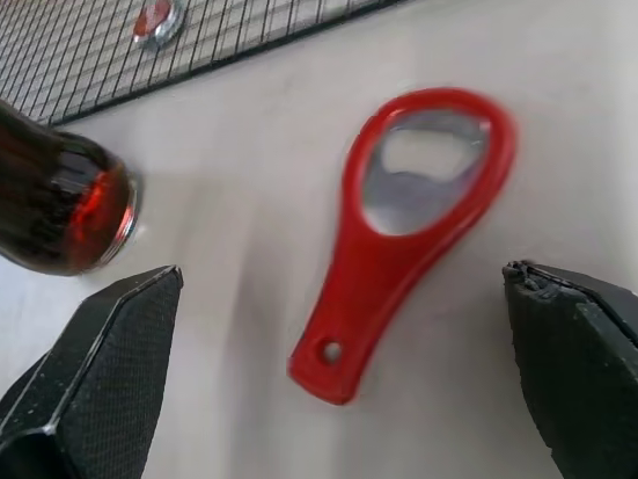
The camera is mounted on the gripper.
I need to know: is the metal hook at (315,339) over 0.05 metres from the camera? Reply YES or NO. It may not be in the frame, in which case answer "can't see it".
can't see it
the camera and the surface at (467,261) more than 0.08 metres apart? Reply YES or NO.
YES
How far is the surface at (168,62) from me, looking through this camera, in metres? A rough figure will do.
0.20 metres
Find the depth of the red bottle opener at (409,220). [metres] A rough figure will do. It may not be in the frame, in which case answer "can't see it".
0.12 metres
